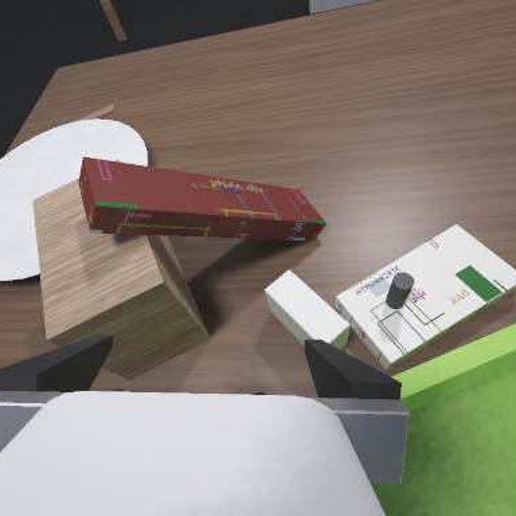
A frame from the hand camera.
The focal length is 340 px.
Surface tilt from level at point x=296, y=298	0°
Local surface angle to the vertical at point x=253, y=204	50°
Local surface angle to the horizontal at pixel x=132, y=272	0°
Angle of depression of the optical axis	57°
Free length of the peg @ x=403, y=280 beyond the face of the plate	3 cm
